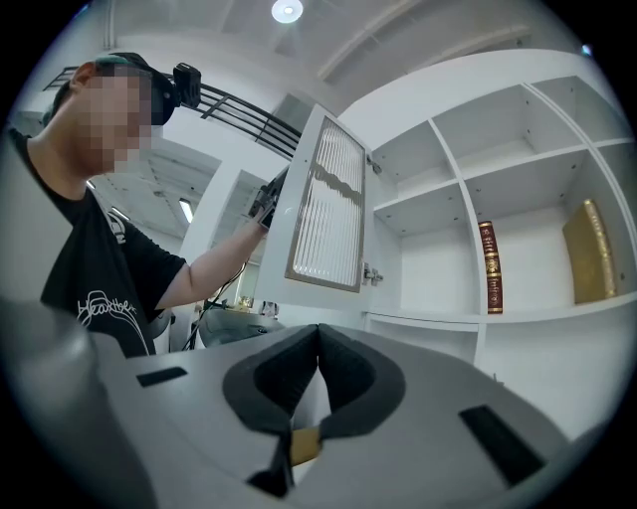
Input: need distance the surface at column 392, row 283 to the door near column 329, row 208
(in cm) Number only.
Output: 34.8
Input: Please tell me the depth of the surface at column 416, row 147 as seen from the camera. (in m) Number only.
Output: 0.462
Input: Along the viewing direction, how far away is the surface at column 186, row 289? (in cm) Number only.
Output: 30.2
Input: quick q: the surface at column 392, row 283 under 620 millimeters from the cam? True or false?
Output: True
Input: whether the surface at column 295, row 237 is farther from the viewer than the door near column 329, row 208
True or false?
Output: False
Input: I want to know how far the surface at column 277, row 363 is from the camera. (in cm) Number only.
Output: 6.4
